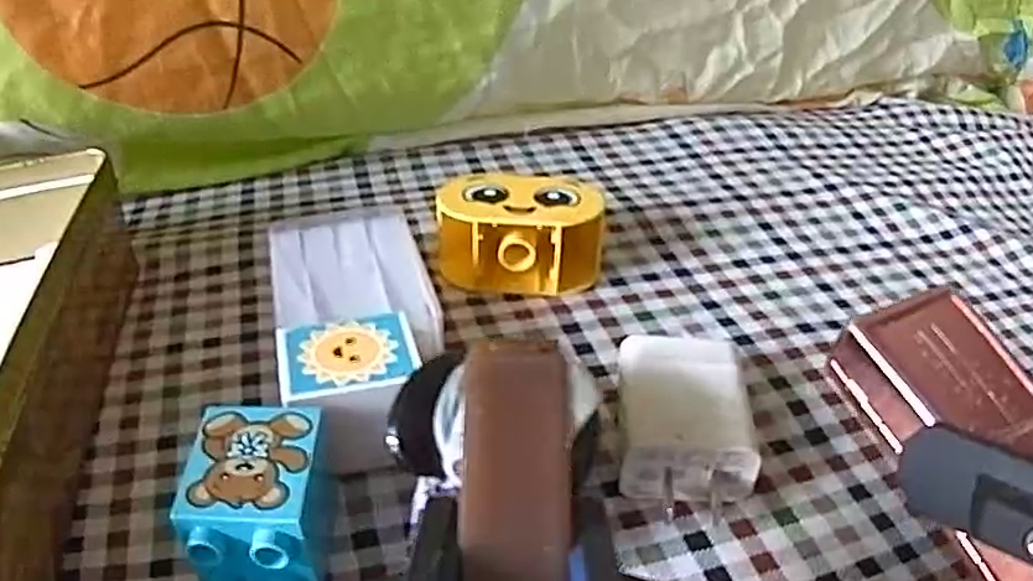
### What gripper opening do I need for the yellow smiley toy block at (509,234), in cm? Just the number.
5.9

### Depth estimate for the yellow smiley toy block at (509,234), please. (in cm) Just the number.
26.9

